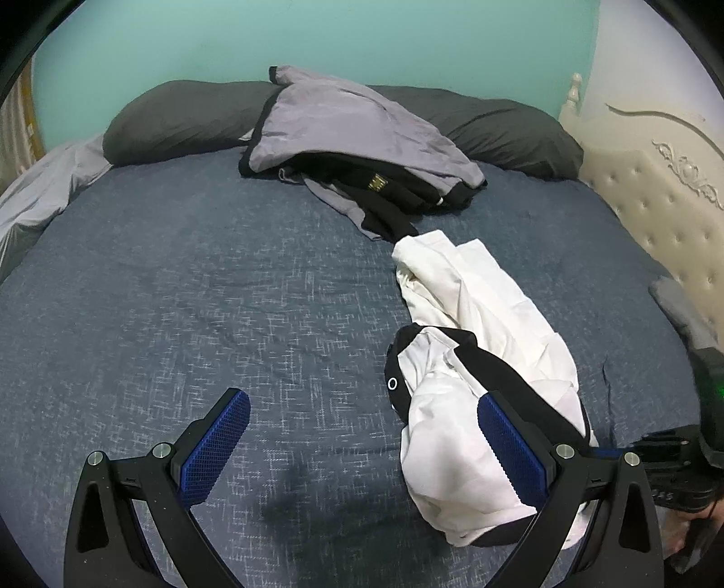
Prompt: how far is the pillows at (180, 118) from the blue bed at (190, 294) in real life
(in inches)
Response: It's about 26.7 in.

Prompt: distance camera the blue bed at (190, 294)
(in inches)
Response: It's about 11.9 in away.

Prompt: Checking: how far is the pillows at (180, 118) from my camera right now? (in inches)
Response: 21.5 in or so.

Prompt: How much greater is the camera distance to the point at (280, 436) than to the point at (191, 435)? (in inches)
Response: About 5.7 in.

